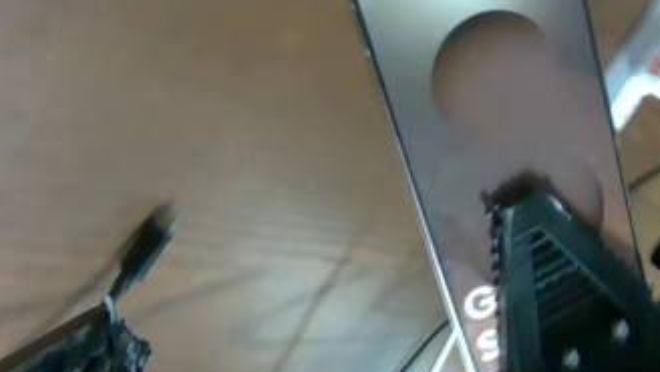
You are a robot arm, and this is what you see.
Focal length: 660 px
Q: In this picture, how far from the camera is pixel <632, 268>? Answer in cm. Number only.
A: 23.0
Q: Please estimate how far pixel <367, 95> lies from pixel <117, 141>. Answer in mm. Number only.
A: 130
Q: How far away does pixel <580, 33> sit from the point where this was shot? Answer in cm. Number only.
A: 20.4
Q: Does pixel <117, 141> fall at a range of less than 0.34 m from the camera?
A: yes
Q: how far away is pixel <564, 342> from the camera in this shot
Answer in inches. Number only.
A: 8.8
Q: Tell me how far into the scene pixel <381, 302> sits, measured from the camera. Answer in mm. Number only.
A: 511
